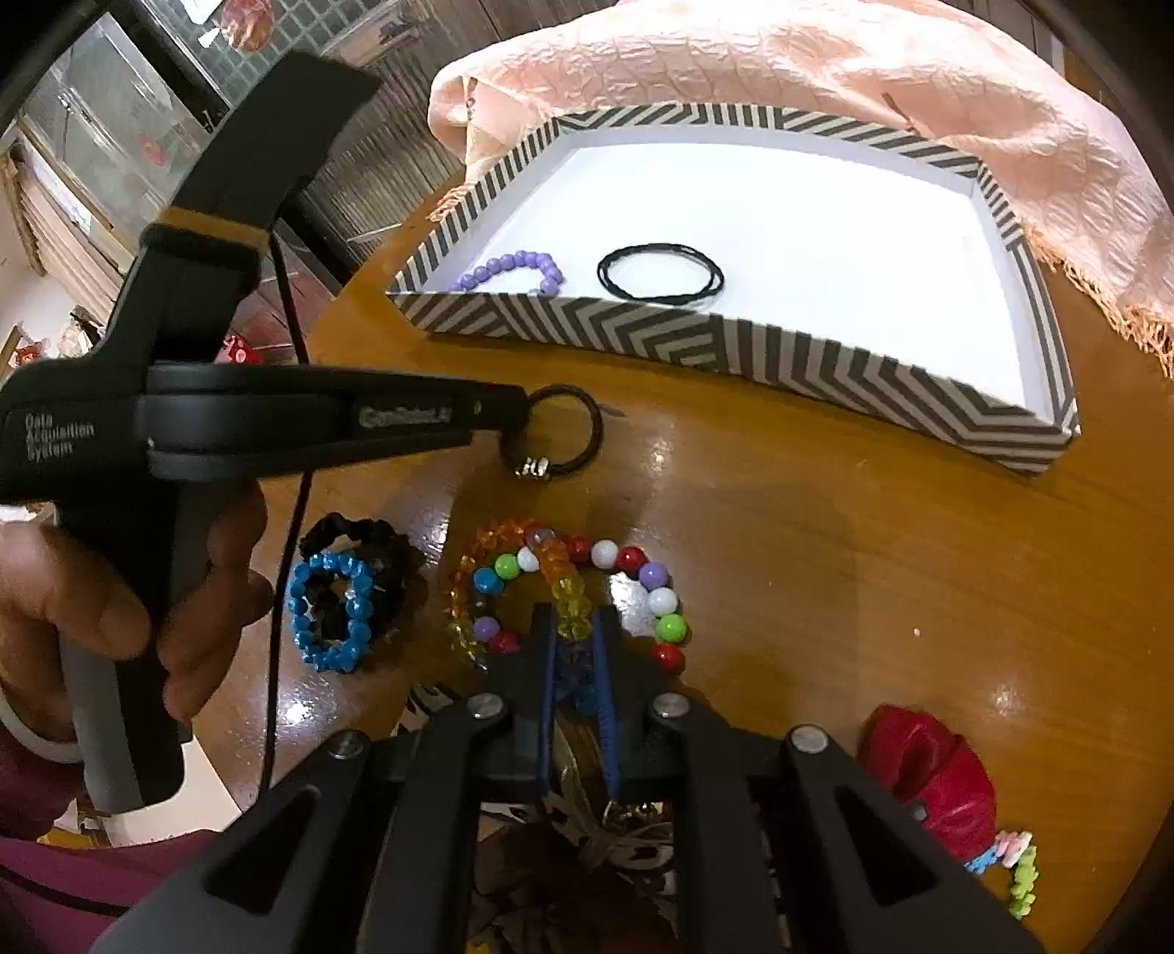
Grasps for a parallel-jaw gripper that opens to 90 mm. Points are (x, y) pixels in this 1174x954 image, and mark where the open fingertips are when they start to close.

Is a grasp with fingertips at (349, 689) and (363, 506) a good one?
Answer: Yes

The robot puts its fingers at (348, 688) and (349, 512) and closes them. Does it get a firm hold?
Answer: Yes

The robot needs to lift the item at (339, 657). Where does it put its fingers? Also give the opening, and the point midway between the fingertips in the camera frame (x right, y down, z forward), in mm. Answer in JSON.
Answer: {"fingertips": [[348, 693], [349, 507]], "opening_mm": 90, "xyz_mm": [-101, 43, 184]}

